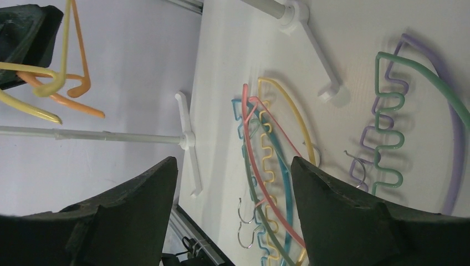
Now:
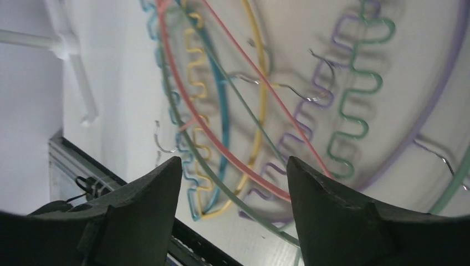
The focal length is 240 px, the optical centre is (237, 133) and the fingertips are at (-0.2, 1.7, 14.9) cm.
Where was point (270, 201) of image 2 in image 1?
out of view
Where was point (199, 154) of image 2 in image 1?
[269, 227]
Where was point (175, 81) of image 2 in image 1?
[253, 169]
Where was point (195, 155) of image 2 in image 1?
[266, 227]
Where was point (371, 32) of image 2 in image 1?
[391, 138]
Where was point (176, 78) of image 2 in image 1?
[254, 167]
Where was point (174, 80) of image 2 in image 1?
[252, 168]
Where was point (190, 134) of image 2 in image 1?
[263, 210]
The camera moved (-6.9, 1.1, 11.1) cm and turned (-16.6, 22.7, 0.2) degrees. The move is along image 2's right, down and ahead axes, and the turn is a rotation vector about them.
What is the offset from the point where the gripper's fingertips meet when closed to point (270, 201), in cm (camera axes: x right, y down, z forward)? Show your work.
Match in image 1: out of view, so can't triangulate
Depth by eye ≈ 33.3 cm
Right of the camera ≈ 4.6 cm
Down from the camera ≈ 9.6 cm
From the fingertips = (right, down, depth) - fingertips = (4.6, 9.6, 33.3) - (-0.2, 1.7, 14.9) = (4.8, 7.9, 18.4) cm
Would closing now pinch that exact spot? no
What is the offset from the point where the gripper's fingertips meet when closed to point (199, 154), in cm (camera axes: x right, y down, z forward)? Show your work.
Match in image 1: (269, 227)
Lens distortion: small
Without the rotation = (269, 227) rotated by (16.6, -22.7, -0.2) degrees = (173, 154)
Shift in x = 173 - 199 = -26 px
Pixels from centre = 173 - 237 = -64 px
Depth = (focal length × move right - pixels from centre × move ahead) / shift = (240 × (-6.9) - (-64) × 11.1) / (-26) = (-1656 - (-710.4)) / (-26) = -945.6 / (-26) = 36.4 cm
Right of the camera = (x - centre x) × depth / focal length = (199 - 237) × 36.4 / 240 = -5.8 cm
Down from the camera = (y - centre y) × depth / focal length = (154 - 133) × 36.4 / 240 = 3.2 cm
From the fingertips = (right, down, depth) - fingertips = (-5.8, 3.2, 36.4) - (-0.2, 1.7, 14.9) = (-5.6, 1.5, 21.5) cm
Would closing now pinch that exact spot? no
